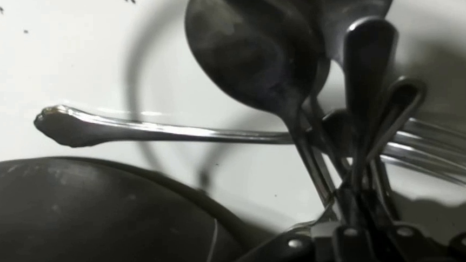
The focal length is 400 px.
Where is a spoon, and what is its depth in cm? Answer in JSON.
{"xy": [255, 47], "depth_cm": 13.1}
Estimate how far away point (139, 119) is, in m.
0.165
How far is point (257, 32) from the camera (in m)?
0.129
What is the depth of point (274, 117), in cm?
16.0
